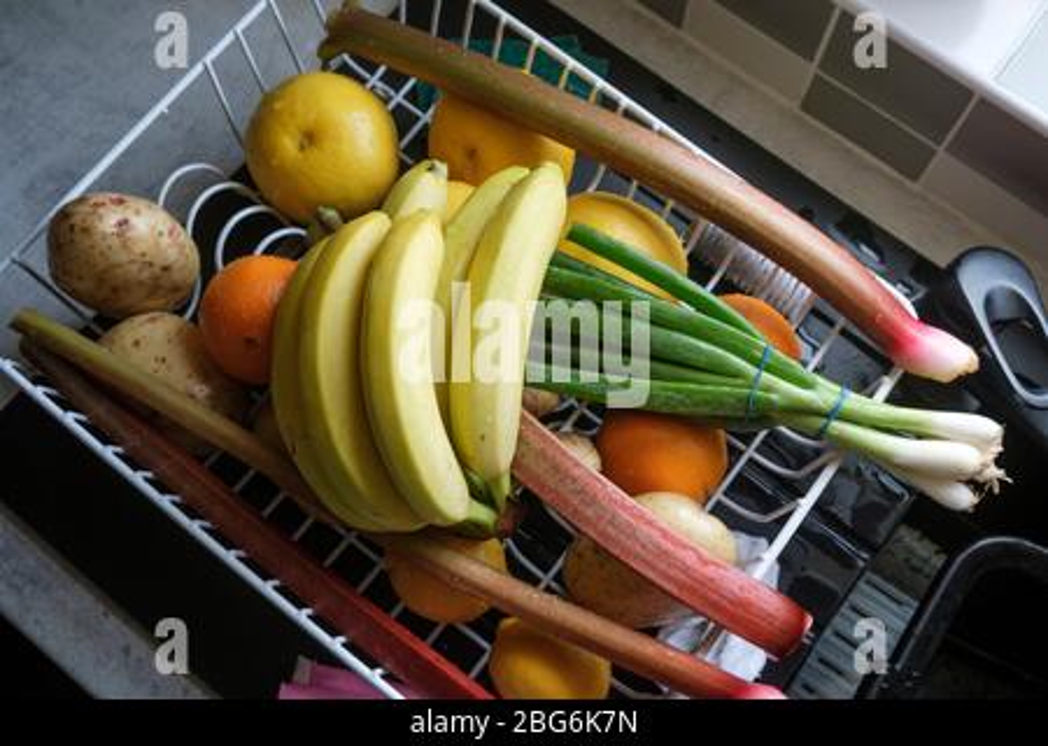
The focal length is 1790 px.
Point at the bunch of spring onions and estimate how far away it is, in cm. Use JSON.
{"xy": [753, 376], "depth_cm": 105.9}
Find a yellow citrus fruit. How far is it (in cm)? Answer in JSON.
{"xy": [322, 148], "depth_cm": 111.1}
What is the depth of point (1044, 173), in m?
1.208
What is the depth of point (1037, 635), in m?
1.132
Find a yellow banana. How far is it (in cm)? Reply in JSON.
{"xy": [511, 301], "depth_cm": 99.3}
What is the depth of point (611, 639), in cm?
101.3
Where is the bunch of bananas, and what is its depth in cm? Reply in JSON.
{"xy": [413, 348], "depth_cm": 96.8}
